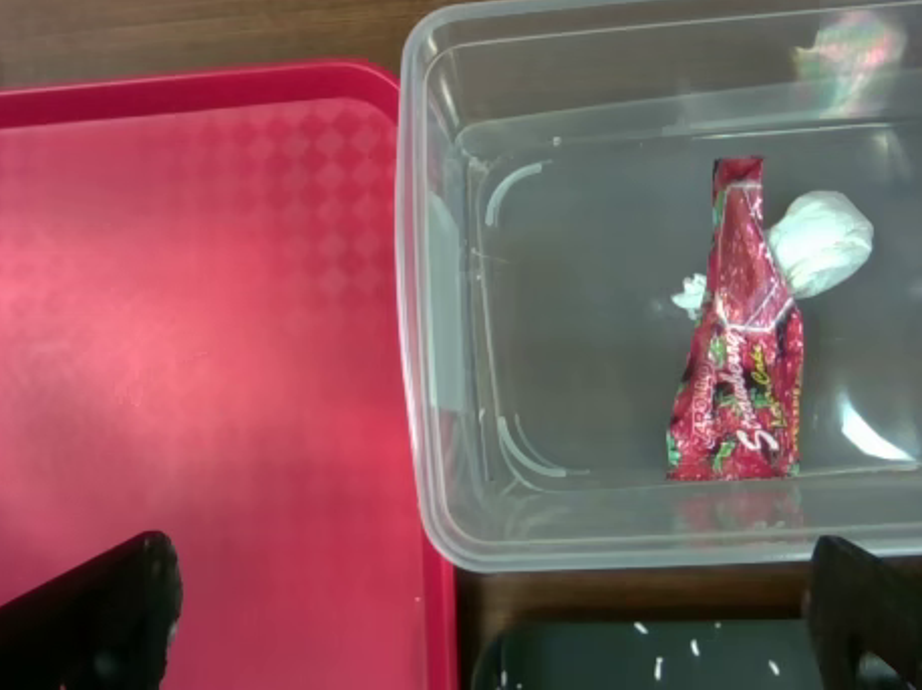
For the white tissue at (822,236), the width is 4.2 cm.
The distance between the lens and the red tray at (127,379) is 31.2 cm.
The real-world distance between the red tray at (127,379) and the red wrapper at (735,415) is approximately 27.9 cm.
